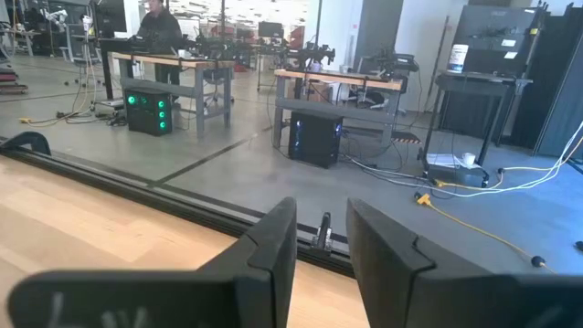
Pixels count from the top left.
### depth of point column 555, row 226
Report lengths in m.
2.190m

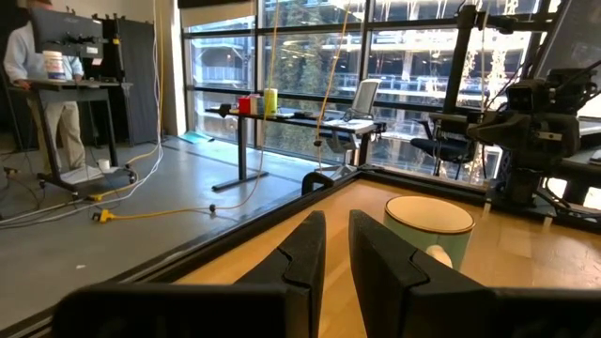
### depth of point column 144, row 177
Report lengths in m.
3.249m

